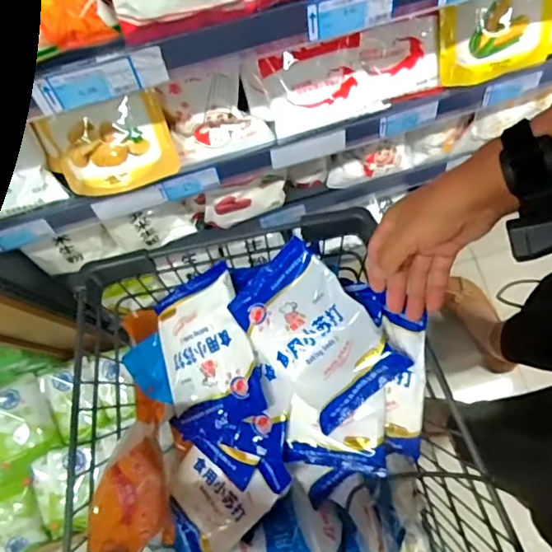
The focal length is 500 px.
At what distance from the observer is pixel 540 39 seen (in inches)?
25.47

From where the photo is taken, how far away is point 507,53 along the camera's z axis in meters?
0.638

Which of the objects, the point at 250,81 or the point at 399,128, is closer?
the point at 250,81

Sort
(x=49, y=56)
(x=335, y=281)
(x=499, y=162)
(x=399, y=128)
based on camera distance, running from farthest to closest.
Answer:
(x=399, y=128), (x=335, y=281), (x=49, y=56), (x=499, y=162)

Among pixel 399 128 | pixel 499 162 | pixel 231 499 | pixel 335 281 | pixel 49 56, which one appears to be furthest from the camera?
pixel 399 128

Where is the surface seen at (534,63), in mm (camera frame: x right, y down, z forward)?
(339, -278, 661)

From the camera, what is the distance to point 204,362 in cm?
62.5

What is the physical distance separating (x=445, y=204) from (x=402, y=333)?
17.3 centimetres

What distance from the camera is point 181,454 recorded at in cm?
69.0

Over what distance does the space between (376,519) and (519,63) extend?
0.602m

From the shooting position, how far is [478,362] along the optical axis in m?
1.225

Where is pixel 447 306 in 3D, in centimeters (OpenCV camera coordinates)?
(41.1, 7.4, 120.6)

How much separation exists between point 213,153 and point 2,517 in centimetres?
78.5

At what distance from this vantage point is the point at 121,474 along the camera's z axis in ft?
1.765

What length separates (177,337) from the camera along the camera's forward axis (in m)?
0.637

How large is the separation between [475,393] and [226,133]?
0.892 metres

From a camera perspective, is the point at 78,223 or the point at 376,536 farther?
the point at 78,223

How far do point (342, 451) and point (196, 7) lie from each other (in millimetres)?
465

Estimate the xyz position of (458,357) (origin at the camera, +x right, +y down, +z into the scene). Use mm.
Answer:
(446, 198, 1231)

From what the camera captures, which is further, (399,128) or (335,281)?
(399,128)

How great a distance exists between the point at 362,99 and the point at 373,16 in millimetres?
167

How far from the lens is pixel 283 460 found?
597mm

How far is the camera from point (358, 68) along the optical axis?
24.71 inches
